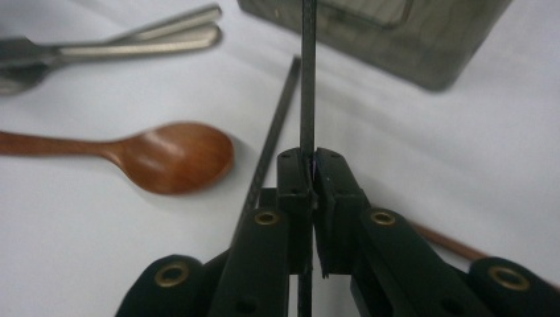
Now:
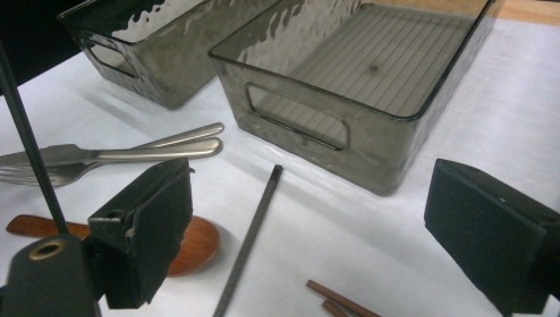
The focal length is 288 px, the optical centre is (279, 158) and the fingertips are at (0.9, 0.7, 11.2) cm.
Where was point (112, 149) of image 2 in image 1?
[78, 44]
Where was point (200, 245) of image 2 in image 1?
[207, 157]
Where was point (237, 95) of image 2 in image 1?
out of view
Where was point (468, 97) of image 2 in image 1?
out of view
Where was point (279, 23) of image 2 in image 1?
out of view
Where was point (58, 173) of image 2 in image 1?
[13, 77]
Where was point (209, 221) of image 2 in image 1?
[215, 128]
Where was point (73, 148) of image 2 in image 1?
[25, 44]
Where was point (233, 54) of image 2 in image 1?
out of view
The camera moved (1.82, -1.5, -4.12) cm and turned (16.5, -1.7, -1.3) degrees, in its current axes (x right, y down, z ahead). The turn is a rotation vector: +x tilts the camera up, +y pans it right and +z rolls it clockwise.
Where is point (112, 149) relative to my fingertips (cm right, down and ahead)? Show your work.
Match in image 1: (78, 44)
Lens distortion: small, but the shift is too small to rely on once the turn is undone
Depth ≈ 25.5 cm
Right of the camera = (x − centre x) × depth ÷ focal length = (112 − 279) × 25.5 ÷ 288 = -14.8 cm
Down from the camera = (y − centre y) × depth ÷ focal length = (149 − 158) × 25.5 ÷ 288 = -0.8 cm
From the fingertips = (right, down, depth) − fingertips = (-14.8, -0.8, 25.5) − (0.9, 0.7, 11.2) = (-15.7, -1.5, 14.3) cm
Would the fingertips close on that exact spot? no
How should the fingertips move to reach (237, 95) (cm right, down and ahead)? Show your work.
Match in image 1: out of view, so can't triangulate
Depth ≈ 22.3 cm
Right of the camera = (x − centre x) × depth ÷ focal length = (237 − 279) × 22.3 ÷ 288 = -3.3 cm
Down from the camera = (y − centre y) × depth ÷ focal length = (95 − 158) × 22.3 ÷ 288 = -4.9 cm
From the fingertips = (right, down, depth) − fingertips = (-3.3, -4.9, 22.3) − (0.9, 0.7, 11.2) = (-4.2, -5.6, 11.1) cm
Would the fingertips close on that exact spot? no
